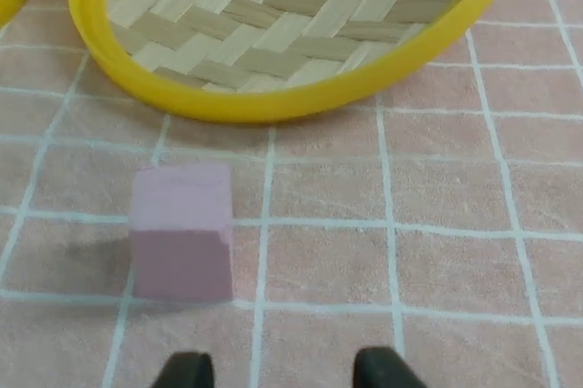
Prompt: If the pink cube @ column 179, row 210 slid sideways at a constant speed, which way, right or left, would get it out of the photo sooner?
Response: Left

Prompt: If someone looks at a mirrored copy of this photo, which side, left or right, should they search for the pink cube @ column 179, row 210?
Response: Right

